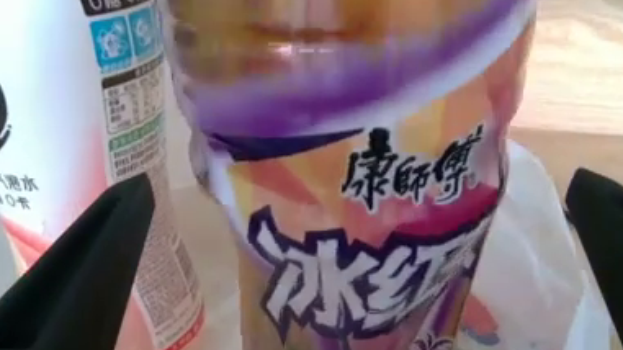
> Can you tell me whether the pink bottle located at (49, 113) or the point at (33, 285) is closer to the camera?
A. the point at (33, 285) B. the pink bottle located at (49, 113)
A
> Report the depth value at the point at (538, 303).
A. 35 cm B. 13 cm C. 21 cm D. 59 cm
C
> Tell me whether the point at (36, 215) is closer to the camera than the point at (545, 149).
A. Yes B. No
A
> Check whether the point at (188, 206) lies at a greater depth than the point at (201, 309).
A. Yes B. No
A
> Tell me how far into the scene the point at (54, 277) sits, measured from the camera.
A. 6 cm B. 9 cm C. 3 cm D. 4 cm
B
